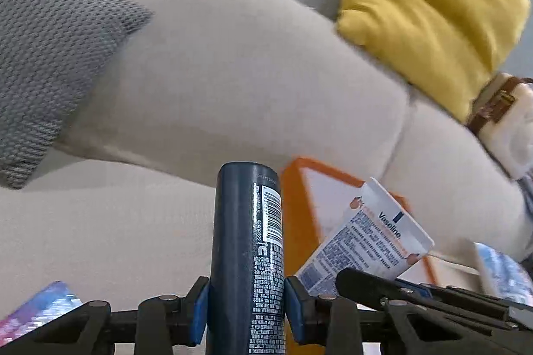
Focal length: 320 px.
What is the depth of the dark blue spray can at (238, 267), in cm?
14.4
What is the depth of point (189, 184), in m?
0.45
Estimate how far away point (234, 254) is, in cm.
13.7
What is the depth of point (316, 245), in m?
0.29
